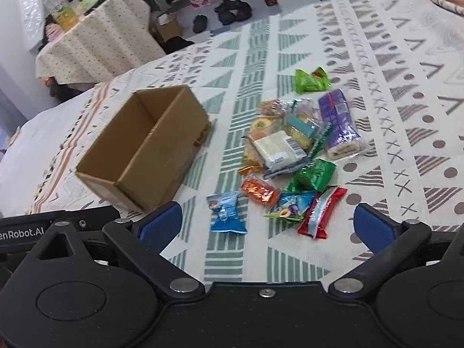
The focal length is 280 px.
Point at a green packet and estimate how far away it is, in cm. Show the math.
Position in the image: (316, 82)
Edge pixels: (294, 81), (328, 78)
Size in the image = √((328 − 294)² + (81 − 78)²) = 34 px
Real size ≈ 5.7 cm
Distance from the camera = focal length × real size / size in the image = 280 × 5.7 / 34 = 46.9 cm
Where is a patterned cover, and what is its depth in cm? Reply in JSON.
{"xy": [445, 114], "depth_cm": 32.6}
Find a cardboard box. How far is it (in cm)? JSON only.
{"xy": [137, 163], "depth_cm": 34.0}
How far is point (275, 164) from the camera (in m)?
0.333
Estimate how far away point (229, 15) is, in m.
1.942
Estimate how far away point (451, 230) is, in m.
0.234
